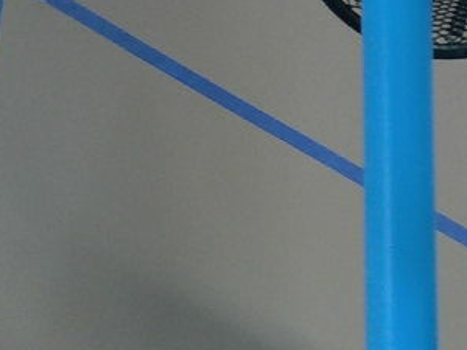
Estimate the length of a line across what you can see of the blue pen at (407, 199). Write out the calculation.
Actual size ≈ 1.4 cm
Edges: (365, 200), (434, 199)
Size in the image = √((434 − 365)² + (200 − 199)²) = 69 px
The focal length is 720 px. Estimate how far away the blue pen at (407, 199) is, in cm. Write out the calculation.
Distance = focal length × actual size / size in the image = 720 × 1.4 / 69 = 14.6 cm
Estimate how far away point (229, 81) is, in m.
0.371
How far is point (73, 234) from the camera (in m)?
0.461
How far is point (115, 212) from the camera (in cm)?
44.1
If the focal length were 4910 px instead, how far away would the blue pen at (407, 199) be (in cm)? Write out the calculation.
Distance = focal length × actual size / size in the image = 4910 × 1.4 / 69 = 99.6 cm
